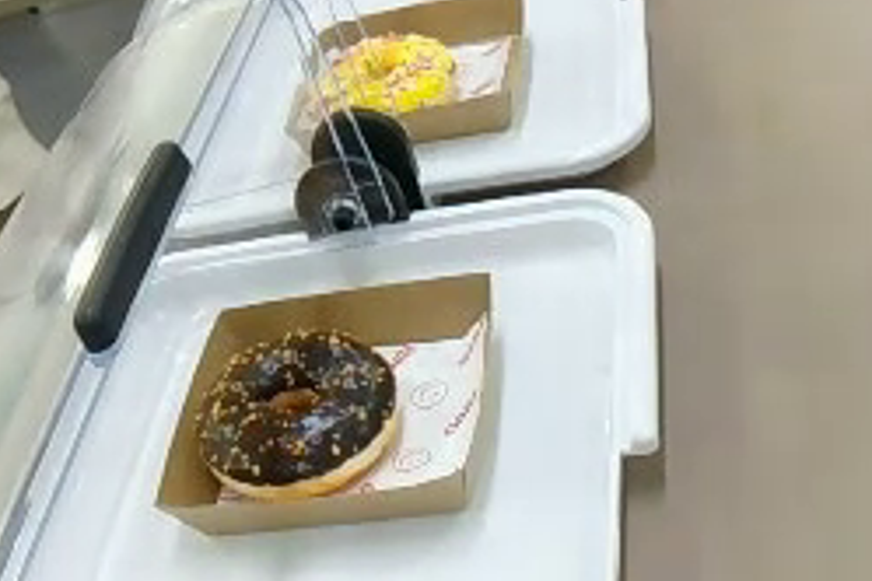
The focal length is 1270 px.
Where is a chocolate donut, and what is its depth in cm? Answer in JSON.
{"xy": [302, 414], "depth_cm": 56.1}
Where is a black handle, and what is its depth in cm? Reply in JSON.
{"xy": [148, 208], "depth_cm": 40.0}
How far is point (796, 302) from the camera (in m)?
0.57
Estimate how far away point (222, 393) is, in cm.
57.9
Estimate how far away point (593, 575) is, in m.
0.48
